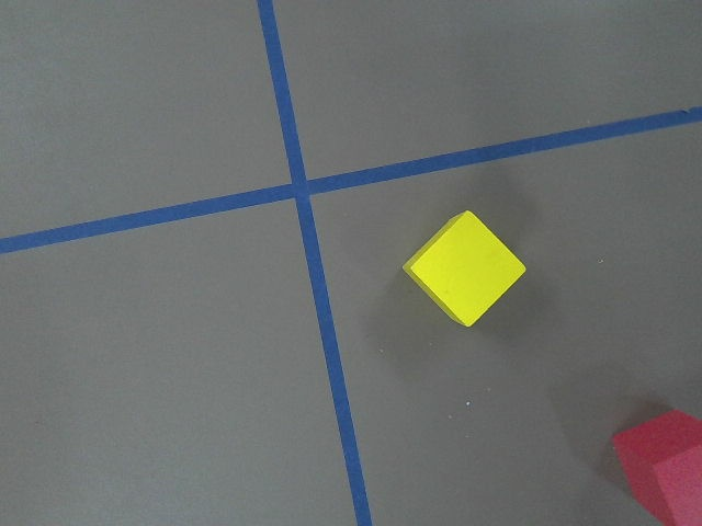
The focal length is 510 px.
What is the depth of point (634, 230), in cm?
34.6
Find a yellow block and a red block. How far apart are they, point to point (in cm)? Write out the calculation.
Yellow block: pixel (464, 267), depth ≈ 29.6 cm
Red block: pixel (659, 452), depth ≈ 30.9 cm
Gap across the image ≈ 16.6 cm
Depth gap = 30.9 - 29.6 = 1.3 cm
Distance = √(gap across the image² + depth gap²) = √(16.6² + 1.3²) = 16.7 cm
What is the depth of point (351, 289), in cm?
34.5
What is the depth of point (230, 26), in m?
0.342
